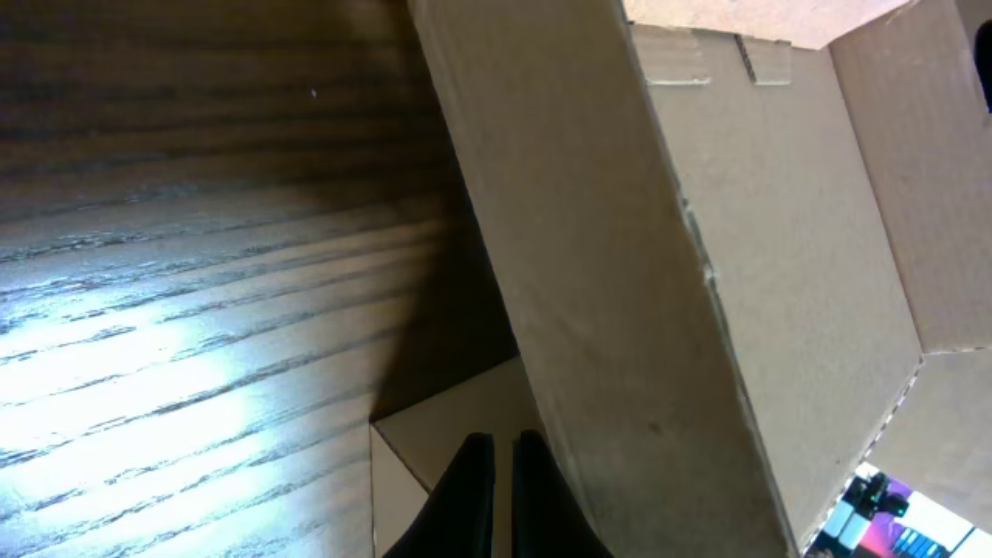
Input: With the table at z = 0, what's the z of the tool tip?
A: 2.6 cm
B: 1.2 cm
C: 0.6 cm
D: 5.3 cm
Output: D
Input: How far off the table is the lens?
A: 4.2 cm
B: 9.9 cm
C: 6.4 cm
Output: B
